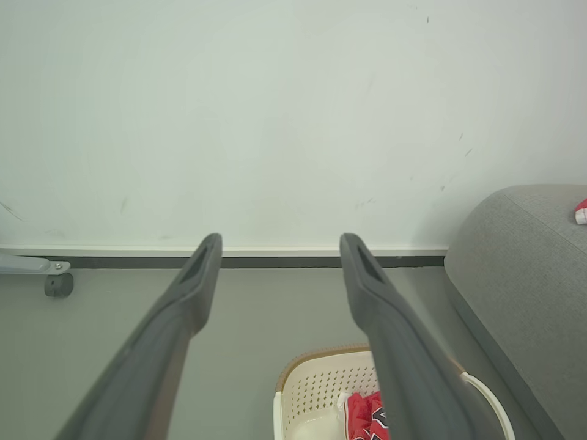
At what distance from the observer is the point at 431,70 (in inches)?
23.60

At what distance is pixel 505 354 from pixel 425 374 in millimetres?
618

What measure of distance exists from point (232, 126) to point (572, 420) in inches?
29.26

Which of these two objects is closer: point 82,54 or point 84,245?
point 82,54

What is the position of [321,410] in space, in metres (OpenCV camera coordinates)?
(0.050, 0.336, 0.499)

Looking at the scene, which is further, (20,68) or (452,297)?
(452,297)

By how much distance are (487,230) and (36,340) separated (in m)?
0.932

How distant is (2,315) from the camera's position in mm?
576

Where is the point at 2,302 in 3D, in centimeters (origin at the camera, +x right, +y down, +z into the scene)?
(-66.0, 18.6, 60.2)

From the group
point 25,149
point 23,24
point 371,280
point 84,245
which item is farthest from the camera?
point 84,245

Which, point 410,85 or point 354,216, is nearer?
point 410,85

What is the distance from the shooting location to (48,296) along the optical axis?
63.0 centimetres

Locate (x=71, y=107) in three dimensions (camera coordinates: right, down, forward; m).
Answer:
(-0.428, -0.219, 0.543)

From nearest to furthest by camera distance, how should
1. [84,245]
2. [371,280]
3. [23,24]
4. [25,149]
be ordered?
[371,280], [23,24], [25,149], [84,245]

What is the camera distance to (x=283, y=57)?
55.5cm

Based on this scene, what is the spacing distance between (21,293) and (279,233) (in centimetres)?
62.8

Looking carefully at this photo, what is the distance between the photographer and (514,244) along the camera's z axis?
530 millimetres

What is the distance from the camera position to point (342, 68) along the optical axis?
0.577 metres

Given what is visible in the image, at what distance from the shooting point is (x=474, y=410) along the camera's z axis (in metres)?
0.054

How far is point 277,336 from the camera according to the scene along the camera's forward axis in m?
0.634

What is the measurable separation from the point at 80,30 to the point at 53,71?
0.093 meters

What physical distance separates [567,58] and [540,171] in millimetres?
261

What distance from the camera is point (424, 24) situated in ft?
1.826
